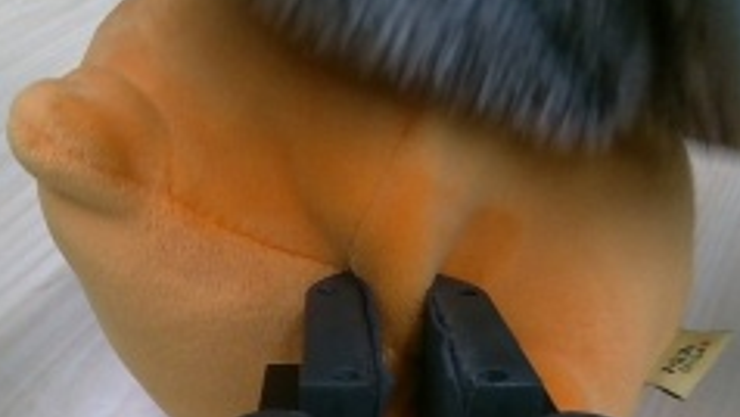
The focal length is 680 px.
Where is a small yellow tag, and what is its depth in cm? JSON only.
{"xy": [691, 356], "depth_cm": 19.0}
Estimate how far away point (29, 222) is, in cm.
21.5
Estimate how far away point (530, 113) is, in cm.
9.5
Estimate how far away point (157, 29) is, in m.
0.103
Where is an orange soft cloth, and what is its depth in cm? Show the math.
Position in the image: (247, 175)
Opposite edges: (11, 122), (642, 377)
Apparent size = sqrt((642 - 11)^2 + (377 - 122)^2) = 681 px
Actual size ≈ 11.0 cm
Depth = focal length * actual size / apparent size = 680 * 11.0 / 681 = 11.0 cm
